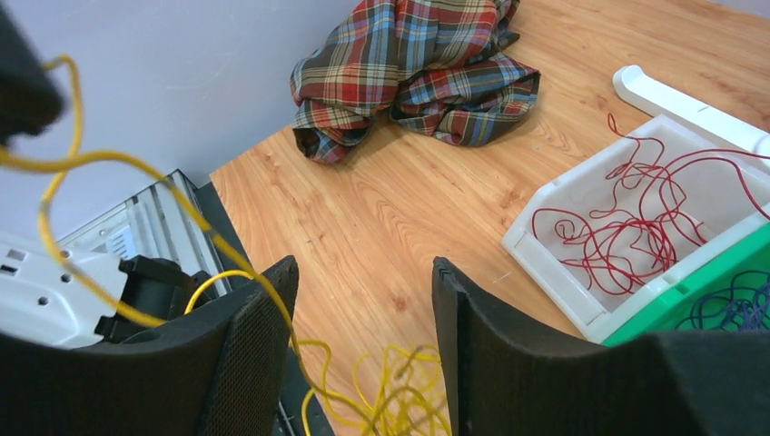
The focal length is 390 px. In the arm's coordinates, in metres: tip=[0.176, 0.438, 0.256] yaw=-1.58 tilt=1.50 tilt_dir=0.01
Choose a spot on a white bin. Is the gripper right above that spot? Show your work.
White bin: at (717, 206)
Going straight down, the gripper lands at: (437, 398)
Offset right in the picture: about 0.261 m
Offset up in the picture: about 0.134 m
Picture right, in the arm's axes = (cos(yaw), sin(yaw)) = (cos(-1.58), sin(-1.58)) = (-0.009, -1.000)
Picture up, in the arm's axes = (-sin(yaw), cos(yaw)) = (1.000, -0.009)
Move = offset right * picture right + offset up * picture up = 0.261 * (-0.009, -1.000) + 0.134 * (1.000, -0.009) = (0.132, -0.262) m
New position = tip + move = (0.176, 0.438) + (0.132, -0.262) = (0.308, 0.176) m
Length of the move = sqrt(0.132^2 + (-0.262)^2) = 0.293 m
Lined up (within 0.02 m)? 0.293 >= 0.02, so no
